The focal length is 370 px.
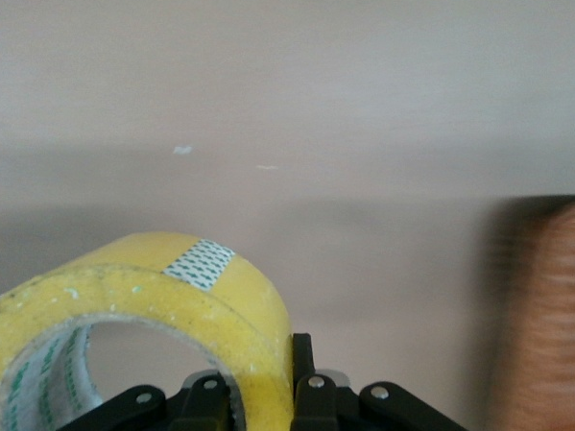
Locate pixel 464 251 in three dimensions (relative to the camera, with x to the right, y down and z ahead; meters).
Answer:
(0.167, 0.034, 0.346)

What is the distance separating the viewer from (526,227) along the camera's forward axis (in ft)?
1.139

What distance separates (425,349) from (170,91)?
13.07 inches

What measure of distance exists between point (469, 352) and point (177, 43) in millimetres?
391

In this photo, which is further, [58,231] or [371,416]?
[58,231]

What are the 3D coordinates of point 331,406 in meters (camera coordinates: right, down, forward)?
(0.012, 0.054, 0.104)

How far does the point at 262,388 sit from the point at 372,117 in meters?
0.252

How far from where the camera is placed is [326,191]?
0.319 metres

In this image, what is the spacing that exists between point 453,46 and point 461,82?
0.030 m

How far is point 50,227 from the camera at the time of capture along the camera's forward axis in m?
0.297

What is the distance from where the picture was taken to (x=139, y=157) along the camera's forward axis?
0.294 m

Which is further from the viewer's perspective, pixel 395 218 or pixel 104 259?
pixel 395 218

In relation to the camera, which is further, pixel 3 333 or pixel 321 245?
pixel 321 245

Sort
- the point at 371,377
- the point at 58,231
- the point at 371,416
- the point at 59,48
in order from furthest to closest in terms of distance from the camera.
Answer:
the point at 371,377, the point at 58,231, the point at 59,48, the point at 371,416

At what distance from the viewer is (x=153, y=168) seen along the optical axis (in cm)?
29.7

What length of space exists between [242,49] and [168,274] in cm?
22.9

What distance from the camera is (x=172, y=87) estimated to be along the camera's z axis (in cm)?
28.6

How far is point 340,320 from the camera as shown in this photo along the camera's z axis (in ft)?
1.138

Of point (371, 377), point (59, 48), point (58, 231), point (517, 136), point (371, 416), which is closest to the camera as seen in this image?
point (371, 416)

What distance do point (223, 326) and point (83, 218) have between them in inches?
9.49

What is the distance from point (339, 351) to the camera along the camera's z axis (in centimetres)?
35.4

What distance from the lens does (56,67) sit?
0.896ft

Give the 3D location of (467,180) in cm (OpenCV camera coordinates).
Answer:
(16.3, -3.1, 33.1)
